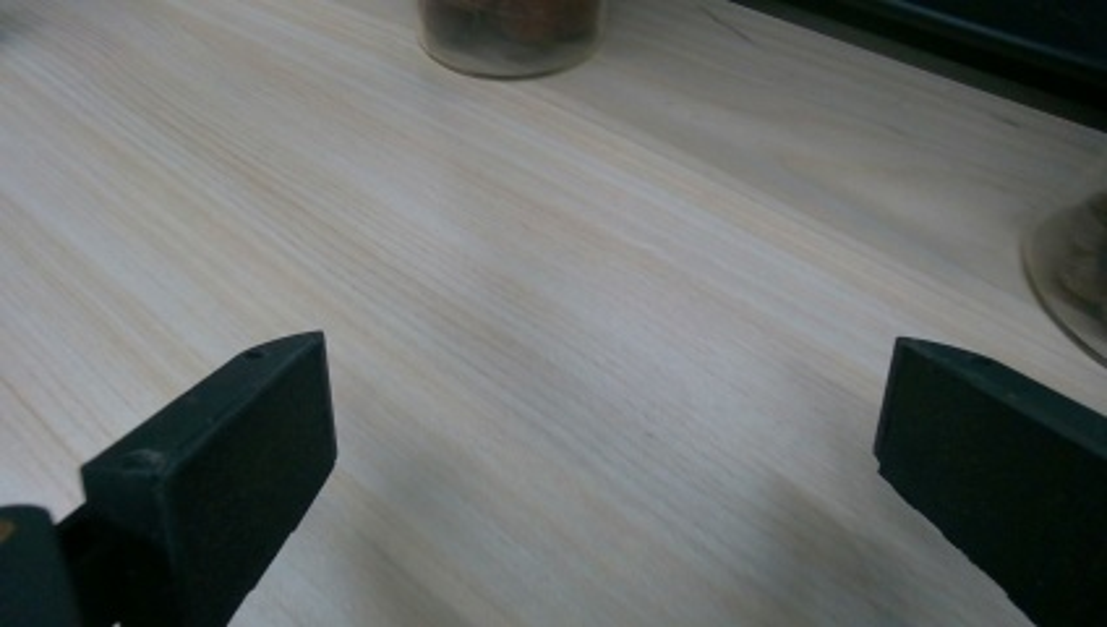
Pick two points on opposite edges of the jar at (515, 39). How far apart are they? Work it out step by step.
Physical span ≈ 5.8 cm
Endpoints: (421, 39), (599, 39)
Apparent span = 599 - 421 = 178 px
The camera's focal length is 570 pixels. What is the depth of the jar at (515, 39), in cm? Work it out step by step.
Distance from the camera = focal length × physical span / apparent span = 570 × 5.8 / 178 = 18.6 cm
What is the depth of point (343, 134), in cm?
16.6
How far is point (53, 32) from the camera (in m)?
0.19
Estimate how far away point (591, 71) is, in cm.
18.5
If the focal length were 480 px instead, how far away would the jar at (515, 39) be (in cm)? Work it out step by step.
Distance from the camera = focal length × physical span / apparent span = 480 × 5.8 / 178 = 15.6 cm
